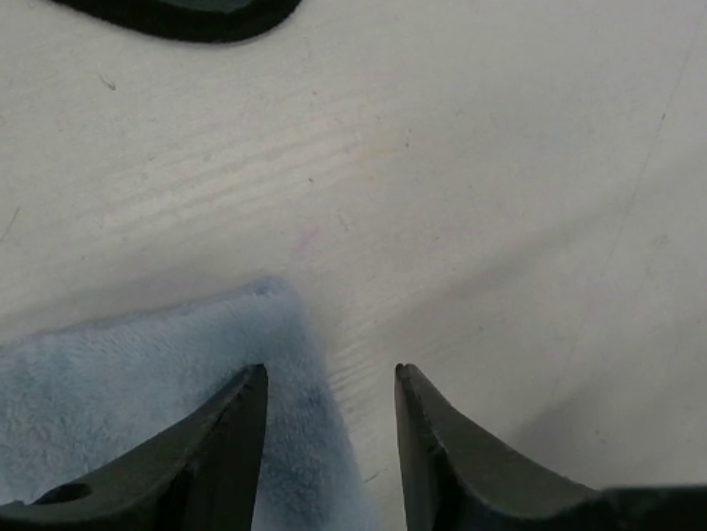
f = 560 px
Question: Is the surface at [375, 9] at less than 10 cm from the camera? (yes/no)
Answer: no

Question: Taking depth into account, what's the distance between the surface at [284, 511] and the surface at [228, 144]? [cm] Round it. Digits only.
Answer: 12

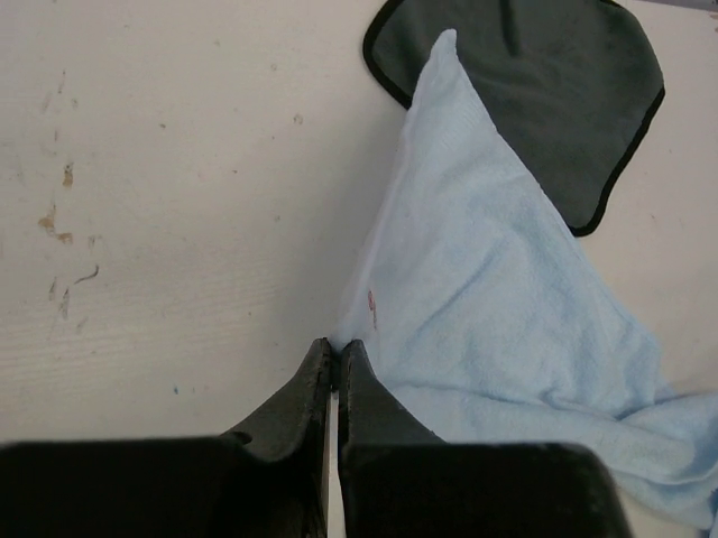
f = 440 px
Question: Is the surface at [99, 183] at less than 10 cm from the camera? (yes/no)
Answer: no

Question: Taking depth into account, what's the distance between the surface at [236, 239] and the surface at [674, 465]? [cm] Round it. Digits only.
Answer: 40

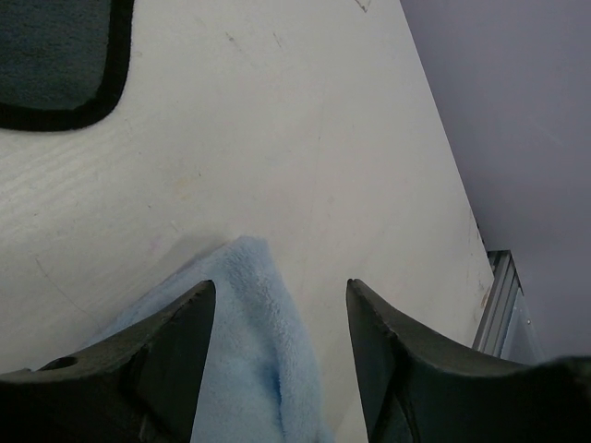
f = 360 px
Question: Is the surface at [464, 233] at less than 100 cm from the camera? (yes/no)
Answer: yes

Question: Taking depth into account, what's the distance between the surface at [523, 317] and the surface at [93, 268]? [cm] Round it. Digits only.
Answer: 66

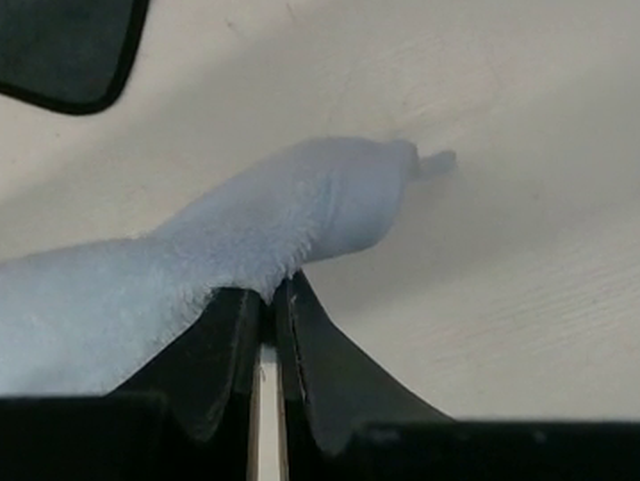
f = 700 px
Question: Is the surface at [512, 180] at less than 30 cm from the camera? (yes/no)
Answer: no

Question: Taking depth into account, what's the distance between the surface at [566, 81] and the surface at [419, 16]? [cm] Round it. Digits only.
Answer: 10

